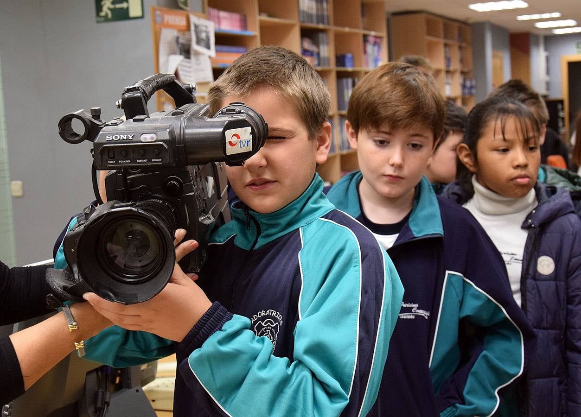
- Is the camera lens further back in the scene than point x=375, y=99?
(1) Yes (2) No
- (2) No
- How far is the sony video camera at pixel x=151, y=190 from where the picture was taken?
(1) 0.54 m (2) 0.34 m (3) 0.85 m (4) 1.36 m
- (4) 1.36 m
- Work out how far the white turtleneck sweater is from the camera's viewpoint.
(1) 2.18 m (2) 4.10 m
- (1) 2.18 m
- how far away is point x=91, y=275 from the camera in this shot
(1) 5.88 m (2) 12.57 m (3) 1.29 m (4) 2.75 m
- (3) 1.29 m
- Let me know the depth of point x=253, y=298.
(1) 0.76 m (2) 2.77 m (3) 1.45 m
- (3) 1.45 m
